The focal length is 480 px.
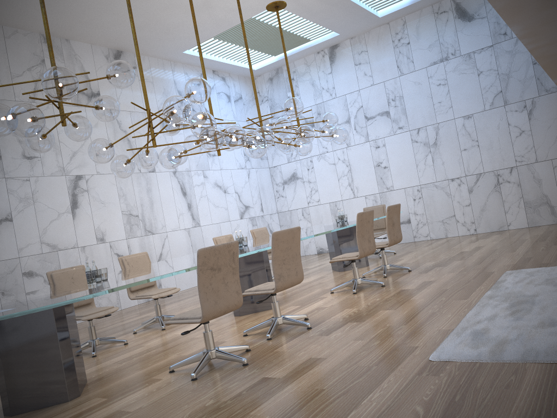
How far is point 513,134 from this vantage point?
9688 mm

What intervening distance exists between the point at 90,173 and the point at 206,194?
2.94 m

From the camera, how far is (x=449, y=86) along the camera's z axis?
33.8ft

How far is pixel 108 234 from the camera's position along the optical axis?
28.8 feet

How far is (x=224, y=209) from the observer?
37.5ft

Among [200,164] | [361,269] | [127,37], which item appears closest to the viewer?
[361,269]

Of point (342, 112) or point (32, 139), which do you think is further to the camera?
point (342, 112)

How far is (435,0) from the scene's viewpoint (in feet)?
33.3

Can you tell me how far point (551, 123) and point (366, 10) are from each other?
4.29 metres

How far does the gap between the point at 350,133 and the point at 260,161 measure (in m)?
2.57

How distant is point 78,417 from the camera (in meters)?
3.39

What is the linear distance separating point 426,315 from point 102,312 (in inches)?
139

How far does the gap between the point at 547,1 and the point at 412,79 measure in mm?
6781

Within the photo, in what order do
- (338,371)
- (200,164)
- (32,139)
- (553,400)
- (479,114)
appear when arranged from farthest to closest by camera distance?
(200,164), (479,114), (32,139), (338,371), (553,400)

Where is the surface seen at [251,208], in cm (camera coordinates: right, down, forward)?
(-68, -2, 1226)

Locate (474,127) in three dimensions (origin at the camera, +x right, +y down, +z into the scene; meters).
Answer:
(4.10, -1.71, 10.09)

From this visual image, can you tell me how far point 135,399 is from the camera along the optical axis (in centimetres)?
353

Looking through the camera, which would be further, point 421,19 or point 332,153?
point 332,153

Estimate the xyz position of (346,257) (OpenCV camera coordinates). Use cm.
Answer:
(88, 63, 626)

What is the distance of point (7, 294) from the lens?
721 centimetres

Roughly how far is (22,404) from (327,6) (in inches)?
332

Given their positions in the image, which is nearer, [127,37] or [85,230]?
[85,230]

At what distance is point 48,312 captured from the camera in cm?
380
